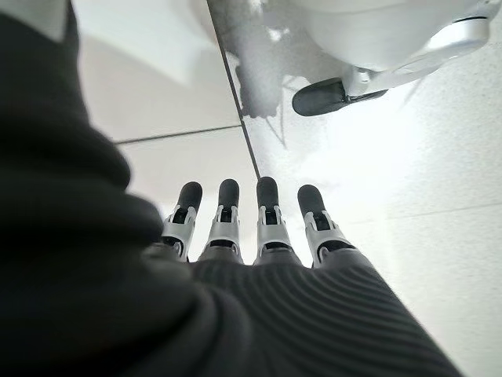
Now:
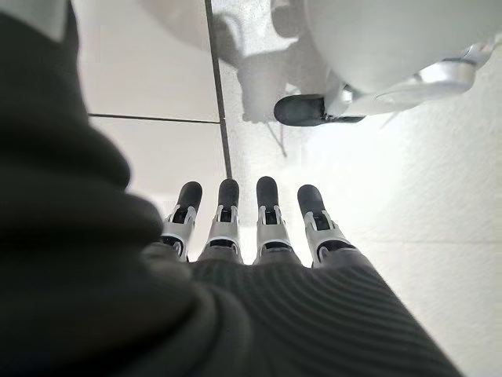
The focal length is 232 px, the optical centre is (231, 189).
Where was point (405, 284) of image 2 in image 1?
[456, 256]
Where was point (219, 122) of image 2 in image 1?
[240, 124]
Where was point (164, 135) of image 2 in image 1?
[198, 147]
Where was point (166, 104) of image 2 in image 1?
[195, 117]
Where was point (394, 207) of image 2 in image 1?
[434, 179]
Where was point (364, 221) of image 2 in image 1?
[403, 197]
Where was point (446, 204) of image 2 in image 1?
[487, 167]
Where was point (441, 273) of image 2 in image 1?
[493, 238]
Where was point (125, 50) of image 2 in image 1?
[155, 74]
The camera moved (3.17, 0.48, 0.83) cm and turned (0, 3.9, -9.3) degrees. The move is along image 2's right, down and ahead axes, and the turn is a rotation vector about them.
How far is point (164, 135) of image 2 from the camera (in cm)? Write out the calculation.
Same point in image 1: (198, 147)
Lens distortion: small
Corrected for the turn = (198, 147) rotated by (0, -3.9, 9.3) degrees = (189, 140)
Parallax in x = 189 - 164 = 25 px
Pixels from centre = 189 - 231 = -42 px
Depth = (focal length · move right - pixels from centre · move ahead) / parallax = (232 · 3.17 - (-42) · 0.83) / 25 = (735.44 - (-34.86)) / 25 = 770.3 / 25 = 30.8 cm
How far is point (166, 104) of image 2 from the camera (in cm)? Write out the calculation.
Same point in image 1: (195, 117)
Lens distortion: small
Corrected for the turn = (195, 117) rotated by (0, -3.9, 9.3) degrees = (191, 110)
Parallax in x = 191 - 166 = 25 px
Pixels from centre = 191 - 231 = -40 px
Depth = (focal length · move right - pixels from centre · move ahead) / parallax = (232 · 3.17 - (-40) · 0.83) / 25 = (735.44 - (-33.2)) / 25 = 768.64 / 25 = 30.7 cm
